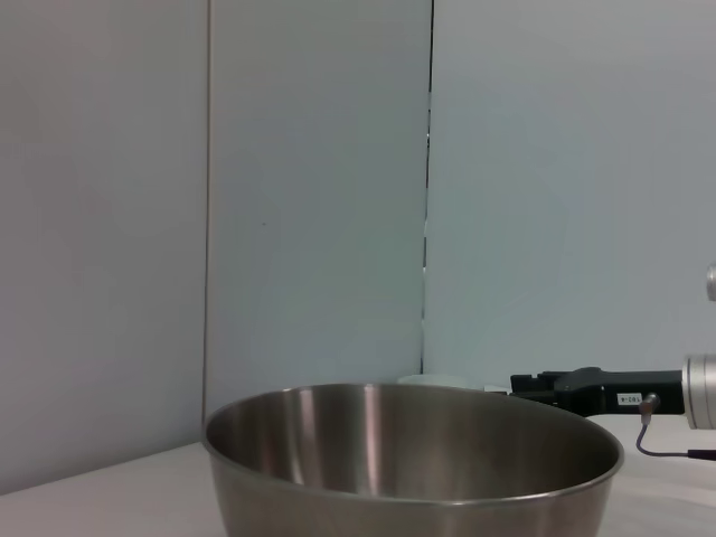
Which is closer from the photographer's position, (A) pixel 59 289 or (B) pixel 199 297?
(A) pixel 59 289

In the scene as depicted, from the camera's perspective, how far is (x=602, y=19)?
0.82 m

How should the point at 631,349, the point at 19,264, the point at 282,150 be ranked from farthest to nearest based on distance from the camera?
the point at 631,349 → the point at 282,150 → the point at 19,264

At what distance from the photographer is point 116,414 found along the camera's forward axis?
57.1 centimetres

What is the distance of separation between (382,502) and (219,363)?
0.41 metres

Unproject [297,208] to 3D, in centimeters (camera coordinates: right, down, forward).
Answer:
(-5.8, -6.8, 73.4)

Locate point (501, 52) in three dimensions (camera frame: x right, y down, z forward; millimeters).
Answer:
(195, -284, 887)

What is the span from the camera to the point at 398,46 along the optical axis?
876mm

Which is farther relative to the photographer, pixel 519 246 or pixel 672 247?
pixel 519 246

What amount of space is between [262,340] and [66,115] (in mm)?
287

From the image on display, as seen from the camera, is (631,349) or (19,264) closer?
(19,264)

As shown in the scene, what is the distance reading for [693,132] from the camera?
769 mm

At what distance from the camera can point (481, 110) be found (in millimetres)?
902

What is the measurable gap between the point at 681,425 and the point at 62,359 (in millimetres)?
616

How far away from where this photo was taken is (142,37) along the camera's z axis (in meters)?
0.58

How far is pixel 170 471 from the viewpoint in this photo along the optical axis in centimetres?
54.7

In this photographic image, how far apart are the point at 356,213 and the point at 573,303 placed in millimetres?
290

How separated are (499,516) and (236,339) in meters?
0.44

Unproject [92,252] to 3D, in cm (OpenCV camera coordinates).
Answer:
(-20.6, -1.5, 54.7)

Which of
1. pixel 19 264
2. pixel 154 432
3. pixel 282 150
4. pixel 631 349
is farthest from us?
pixel 631 349

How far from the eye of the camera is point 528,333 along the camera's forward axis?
0.87 m

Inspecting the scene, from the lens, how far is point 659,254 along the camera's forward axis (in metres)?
0.79

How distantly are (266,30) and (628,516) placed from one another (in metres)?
0.54
